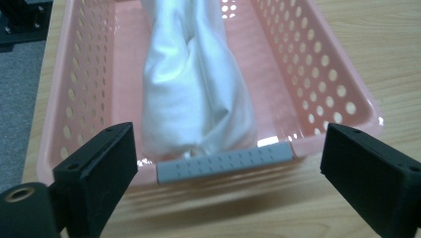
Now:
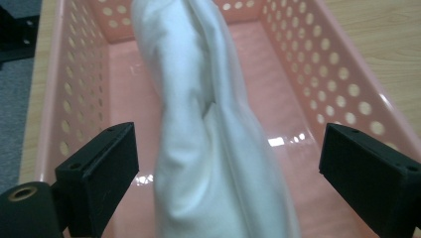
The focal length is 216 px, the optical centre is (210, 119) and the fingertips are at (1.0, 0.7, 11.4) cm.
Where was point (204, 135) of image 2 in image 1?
[184, 46]
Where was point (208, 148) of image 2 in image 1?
[186, 54]
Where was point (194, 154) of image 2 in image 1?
[174, 50]
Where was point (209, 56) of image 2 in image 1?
out of view
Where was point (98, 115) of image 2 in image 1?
[103, 57]
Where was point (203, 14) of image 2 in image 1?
out of view
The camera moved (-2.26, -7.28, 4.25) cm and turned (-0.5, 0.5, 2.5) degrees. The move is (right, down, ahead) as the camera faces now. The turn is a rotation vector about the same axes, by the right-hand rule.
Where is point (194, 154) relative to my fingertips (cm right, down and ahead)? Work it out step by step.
In image 1: (174, 50)
Lens distortion: small
Corrected for the turn = (174, 50) rotated by (0.5, -0.5, -2.5) degrees = (169, 49)
Disparity in y = 49 − 154 = -105 px
Pixels from centre = 49 − 119 = -70 px
Depth = (focal length × move down − pixels from centre × move ahead) / disparity = (216 × (-7.28) − (-70) × 4.25) / (-105) = (-1572.48 − (-297.5)) / (-105) = -1274.98 / (-105) = 12.1 cm
Right of the camera = (x − centre x) × depth / focal length = (194 − 210) × 12.1 / 216 = -0.9 cm
Down from the camera = (y − centre y) × depth / focal length = (154 − 119) × 12.1 / 216 = 2.0 cm
From the fingertips = (right, down, depth) − fingertips = (-0.9, 2.0, 12.1) − (1.0, 0.7, 11.4) = (-1.9, 1.3, 0.7) cm
Between the fingers? maybe
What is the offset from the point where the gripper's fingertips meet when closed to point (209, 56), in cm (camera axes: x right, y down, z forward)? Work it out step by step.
In image 1: out of view, so can't triangulate
Depth ≈ 15.3 cm
Right of the camera = (x − centre x) × depth / focal length = (209 − 210) × 15.3 / 216 = -0.1 cm
Down from the camera = (y − centre y) × depth / focal length = (56 − 119) × 15.3 / 216 = -4.5 cm
From the fingertips = (right, down, depth) − fingertips = (-0.1, -4.5, 15.3) − (1.0, 0.7, 11.4) = (-1.1, -5.2, 3.9) cm
Between the fingers? no
